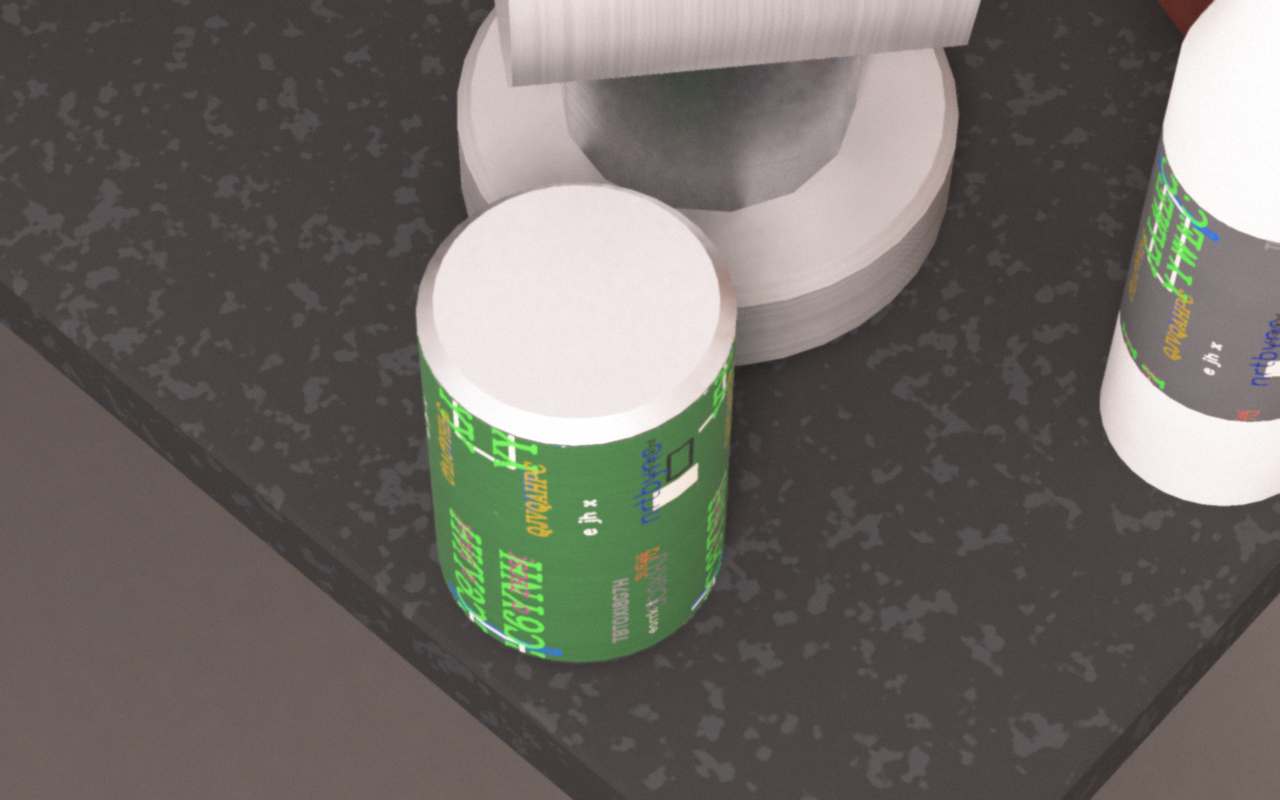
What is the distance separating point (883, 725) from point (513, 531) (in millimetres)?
112

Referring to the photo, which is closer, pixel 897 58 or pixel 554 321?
pixel 554 321

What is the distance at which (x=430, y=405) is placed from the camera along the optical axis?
72.0 centimetres

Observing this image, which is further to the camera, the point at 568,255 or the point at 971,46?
the point at 971,46

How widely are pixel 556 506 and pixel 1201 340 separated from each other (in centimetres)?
16.6

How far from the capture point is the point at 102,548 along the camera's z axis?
5.920 ft

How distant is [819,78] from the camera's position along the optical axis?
2.590 feet

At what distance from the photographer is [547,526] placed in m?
0.72

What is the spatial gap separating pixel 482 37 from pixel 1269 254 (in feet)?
0.79

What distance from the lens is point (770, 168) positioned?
808 mm

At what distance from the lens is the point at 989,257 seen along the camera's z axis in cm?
85.3

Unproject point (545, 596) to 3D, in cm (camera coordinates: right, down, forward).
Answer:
(-2.3, 4.8, 75.1)

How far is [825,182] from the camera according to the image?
2.701ft

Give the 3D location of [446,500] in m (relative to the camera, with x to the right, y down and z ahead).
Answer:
(-0.047, 0.024, 0.747)

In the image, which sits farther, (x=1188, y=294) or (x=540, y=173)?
(x=540, y=173)

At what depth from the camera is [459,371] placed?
69.9 centimetres

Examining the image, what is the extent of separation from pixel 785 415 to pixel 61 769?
992 mm
